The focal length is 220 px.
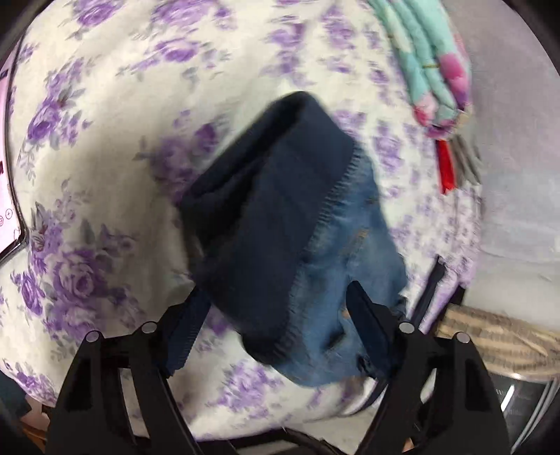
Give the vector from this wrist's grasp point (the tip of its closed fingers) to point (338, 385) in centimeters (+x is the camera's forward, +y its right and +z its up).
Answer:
(10.2, 8.4, -18.1)

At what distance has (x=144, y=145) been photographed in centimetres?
6.6

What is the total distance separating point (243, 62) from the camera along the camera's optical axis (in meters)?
0.080

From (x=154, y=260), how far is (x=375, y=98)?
8.61 inches

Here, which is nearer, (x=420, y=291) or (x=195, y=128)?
(x=195, y=128)

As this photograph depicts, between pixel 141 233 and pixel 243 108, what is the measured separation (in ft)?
0.234

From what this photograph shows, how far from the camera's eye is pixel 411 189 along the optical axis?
25.0 cm

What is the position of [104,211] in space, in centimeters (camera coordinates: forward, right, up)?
(6.2, -6.6, 0.7)

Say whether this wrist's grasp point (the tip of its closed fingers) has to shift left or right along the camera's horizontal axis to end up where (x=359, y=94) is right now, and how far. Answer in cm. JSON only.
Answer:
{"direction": "right", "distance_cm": 6.9}

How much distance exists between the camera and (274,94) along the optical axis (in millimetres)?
97

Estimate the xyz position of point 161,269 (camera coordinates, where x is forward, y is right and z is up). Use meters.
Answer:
(0.081, -0.050, -0.017)

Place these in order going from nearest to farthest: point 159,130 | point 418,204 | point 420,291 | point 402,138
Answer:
point 159,130 → point 402,138 → point 418,204 → point 420,291

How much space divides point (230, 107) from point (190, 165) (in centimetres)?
3.2

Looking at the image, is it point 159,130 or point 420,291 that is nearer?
point 159,130

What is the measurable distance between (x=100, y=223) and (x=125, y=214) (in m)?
0.012

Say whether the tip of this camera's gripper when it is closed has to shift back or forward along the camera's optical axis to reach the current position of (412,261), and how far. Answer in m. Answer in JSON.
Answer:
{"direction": "forward", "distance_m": 0.189}

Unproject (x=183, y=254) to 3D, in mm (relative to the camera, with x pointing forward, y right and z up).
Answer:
(87, -41, -11)

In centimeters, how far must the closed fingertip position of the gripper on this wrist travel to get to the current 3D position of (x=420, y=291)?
51.0

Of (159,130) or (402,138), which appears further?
(402,138)

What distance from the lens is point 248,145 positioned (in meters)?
0.093

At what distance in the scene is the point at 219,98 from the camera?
0.261 ft

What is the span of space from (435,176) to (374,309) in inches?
17.91

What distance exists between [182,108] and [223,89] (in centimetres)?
2.1

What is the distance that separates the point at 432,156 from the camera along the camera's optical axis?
0.328 meters

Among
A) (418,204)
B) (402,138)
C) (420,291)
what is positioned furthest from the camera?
(420,291)

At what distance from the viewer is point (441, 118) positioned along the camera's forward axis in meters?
0.272

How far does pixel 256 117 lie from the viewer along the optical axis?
94 millimetres
